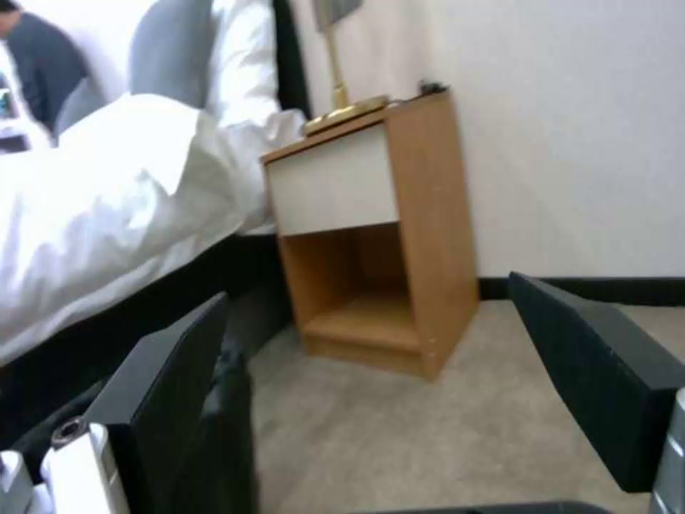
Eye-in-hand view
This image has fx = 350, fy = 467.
[request] Let's figure out how wide the nightstand @ column 369, row 200 is. (Unit: metres)
[reply] roughly 0.496 meters
[request] What distance is the nightstand @ column 369, row 200 from the camera at, in metres?
[reply] roughly 0.719 meters
